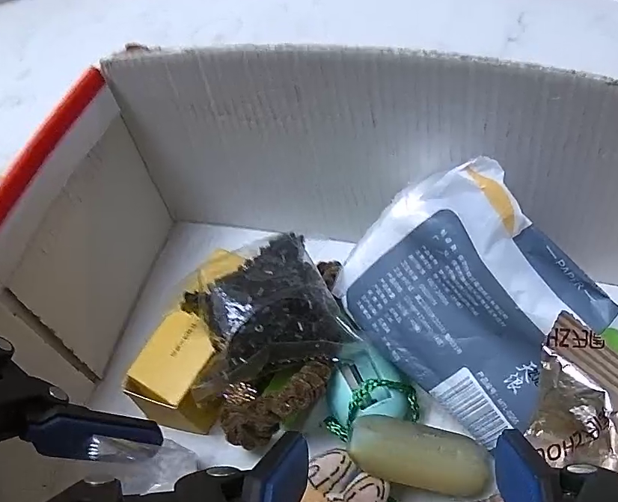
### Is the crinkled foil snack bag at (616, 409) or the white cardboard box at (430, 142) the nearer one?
The crinkled foil snack bag.

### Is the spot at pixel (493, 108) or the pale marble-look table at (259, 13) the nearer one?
The spot at pixel (493, 108).

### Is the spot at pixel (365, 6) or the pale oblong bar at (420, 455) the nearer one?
The pale oblong bar at (420, 455).

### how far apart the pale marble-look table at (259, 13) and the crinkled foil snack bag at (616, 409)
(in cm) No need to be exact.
41cm.

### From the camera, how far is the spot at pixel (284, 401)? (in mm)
198mm.

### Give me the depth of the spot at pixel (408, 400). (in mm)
206mm.

